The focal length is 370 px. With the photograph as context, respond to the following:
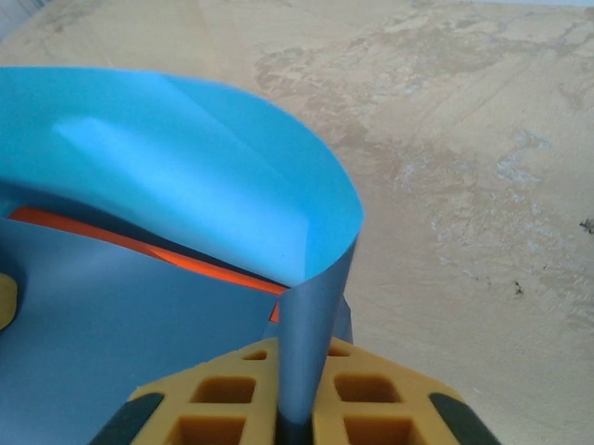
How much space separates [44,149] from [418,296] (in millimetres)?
223

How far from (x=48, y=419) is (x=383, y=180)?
262 millimetres

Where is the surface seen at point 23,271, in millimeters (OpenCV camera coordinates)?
(-91, 16, 120)

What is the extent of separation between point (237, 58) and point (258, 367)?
0.424 meters

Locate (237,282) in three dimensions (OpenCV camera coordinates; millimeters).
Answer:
(-20, 20, 123)

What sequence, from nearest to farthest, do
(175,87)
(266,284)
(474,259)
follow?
(175,87) → (266,284) → (474,259)

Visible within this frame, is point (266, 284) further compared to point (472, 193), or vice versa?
point (472, 193)

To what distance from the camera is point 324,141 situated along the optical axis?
336 millimetres

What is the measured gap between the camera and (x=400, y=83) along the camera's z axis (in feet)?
1.178

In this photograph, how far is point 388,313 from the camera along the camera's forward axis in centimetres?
24.7

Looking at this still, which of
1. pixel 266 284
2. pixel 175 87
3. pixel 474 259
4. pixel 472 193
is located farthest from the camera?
pixel 472 193

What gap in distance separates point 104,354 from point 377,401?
3.36 inches

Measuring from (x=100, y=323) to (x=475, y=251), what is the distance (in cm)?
23.6

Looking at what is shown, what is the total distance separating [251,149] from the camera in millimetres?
92

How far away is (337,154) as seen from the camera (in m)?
0.327

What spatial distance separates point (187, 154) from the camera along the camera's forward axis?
3.88 inches

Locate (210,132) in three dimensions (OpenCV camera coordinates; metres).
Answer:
(-0.022, -0.022, 0.091)

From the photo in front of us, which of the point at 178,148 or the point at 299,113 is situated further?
the point at 299,113

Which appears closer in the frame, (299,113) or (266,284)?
(266,284)

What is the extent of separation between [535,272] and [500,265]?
0.021 metres

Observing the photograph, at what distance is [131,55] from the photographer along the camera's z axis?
0.474 m

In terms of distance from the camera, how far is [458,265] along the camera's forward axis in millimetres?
255

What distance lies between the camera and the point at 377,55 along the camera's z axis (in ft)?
1.271
